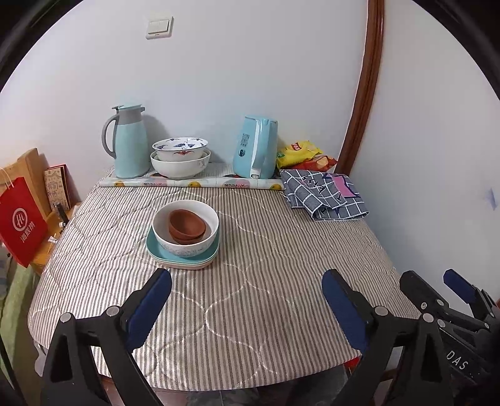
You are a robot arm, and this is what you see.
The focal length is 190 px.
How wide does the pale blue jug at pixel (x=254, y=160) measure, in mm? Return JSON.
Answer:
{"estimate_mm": 128}
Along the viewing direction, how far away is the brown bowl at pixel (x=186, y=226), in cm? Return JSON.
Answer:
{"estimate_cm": 35.9}
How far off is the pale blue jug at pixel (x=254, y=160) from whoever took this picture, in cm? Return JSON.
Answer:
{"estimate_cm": 53.2}
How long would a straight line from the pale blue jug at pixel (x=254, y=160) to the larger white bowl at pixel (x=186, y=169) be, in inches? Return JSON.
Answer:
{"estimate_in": 7.7}
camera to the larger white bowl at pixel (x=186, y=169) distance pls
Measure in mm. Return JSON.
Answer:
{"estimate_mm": 519}
